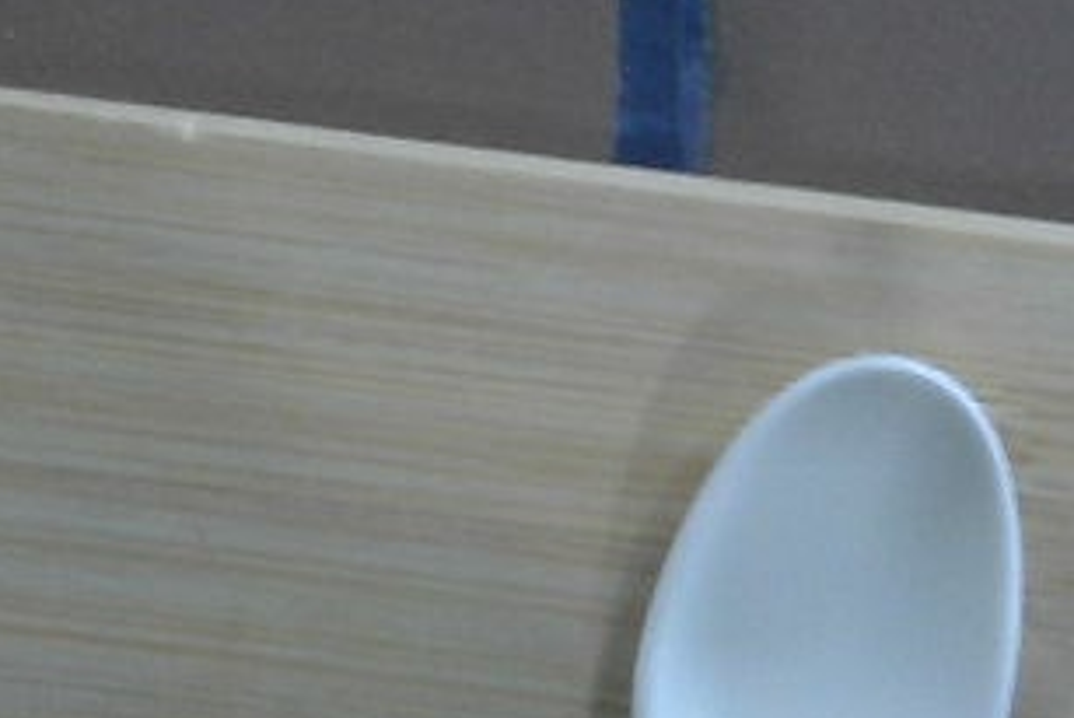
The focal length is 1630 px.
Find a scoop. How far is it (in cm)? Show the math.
Position in the image: (834, 635)
Endpoints: (634, 714), (1009, 714)
Apparent size = 1009 - 634 = 375 px
Physical size ≈ 3.5 cm
Depth = focal length · physical size / apparent size = 1630 · 3.5 / 375 = 15.2 cm
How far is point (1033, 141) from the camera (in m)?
0.176
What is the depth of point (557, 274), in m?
0.164
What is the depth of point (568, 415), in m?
0.163
